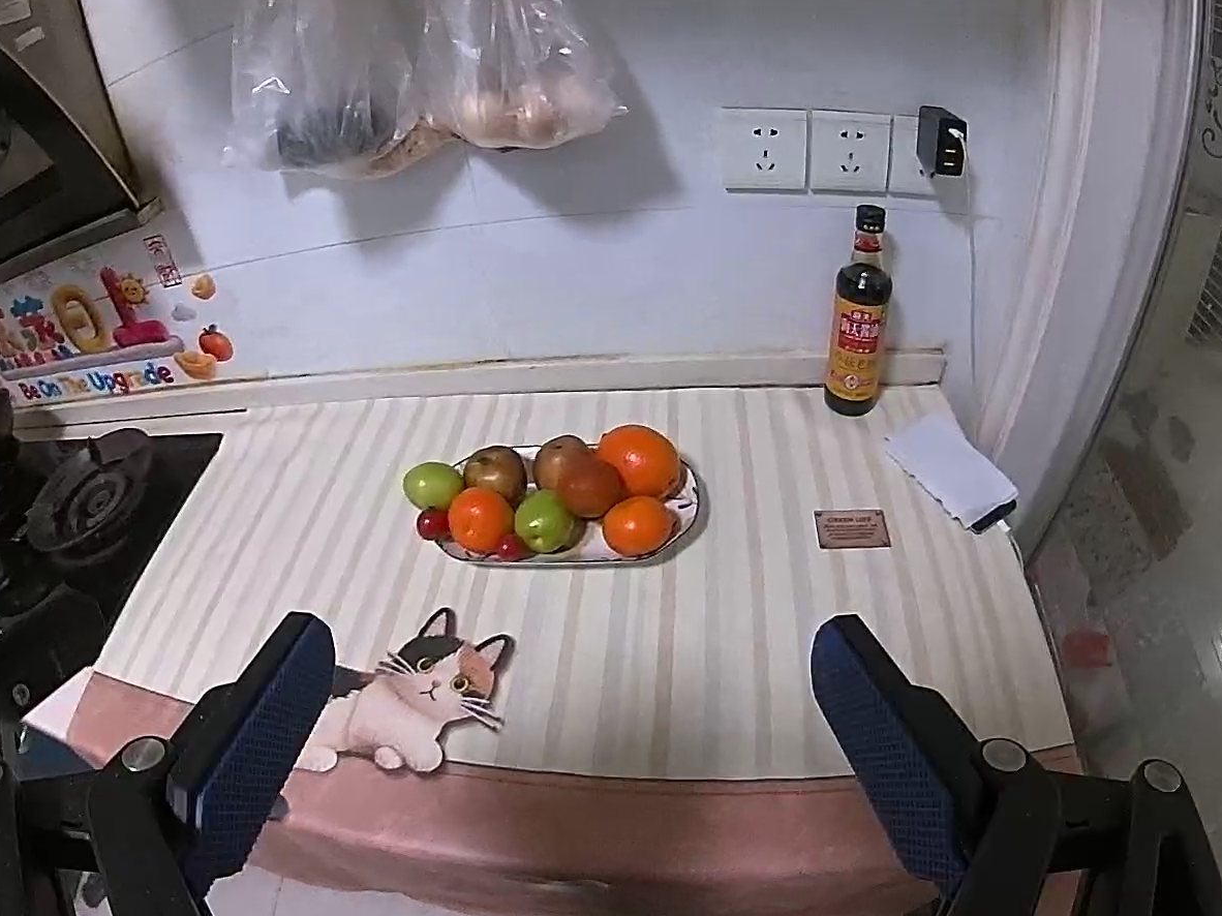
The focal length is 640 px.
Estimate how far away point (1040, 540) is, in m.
0.654
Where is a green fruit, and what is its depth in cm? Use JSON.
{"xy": [428, 485], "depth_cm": 61.4}
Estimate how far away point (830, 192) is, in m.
0.597
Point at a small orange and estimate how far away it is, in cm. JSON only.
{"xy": [635, 527], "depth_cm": 55.9}
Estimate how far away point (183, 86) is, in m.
0.560
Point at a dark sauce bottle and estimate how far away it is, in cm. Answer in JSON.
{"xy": [864, 284], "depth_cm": 60.3}
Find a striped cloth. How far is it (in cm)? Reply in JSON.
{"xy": [675, 668], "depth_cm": 51.1}
